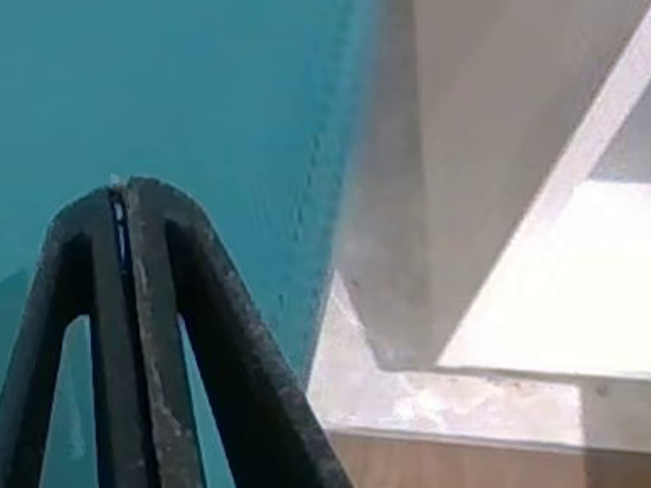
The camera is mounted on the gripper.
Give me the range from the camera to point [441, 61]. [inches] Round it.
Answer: Roughly 33 inches.
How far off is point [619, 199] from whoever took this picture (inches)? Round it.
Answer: Roughly 34 inches.
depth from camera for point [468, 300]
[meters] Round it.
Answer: Roughly 0.70 meters.
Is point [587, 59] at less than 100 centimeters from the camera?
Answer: Yes.
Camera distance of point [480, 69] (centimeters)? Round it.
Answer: Roughly 73 centimeters.
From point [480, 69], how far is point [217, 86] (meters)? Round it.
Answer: Roughly 0.54 meters.
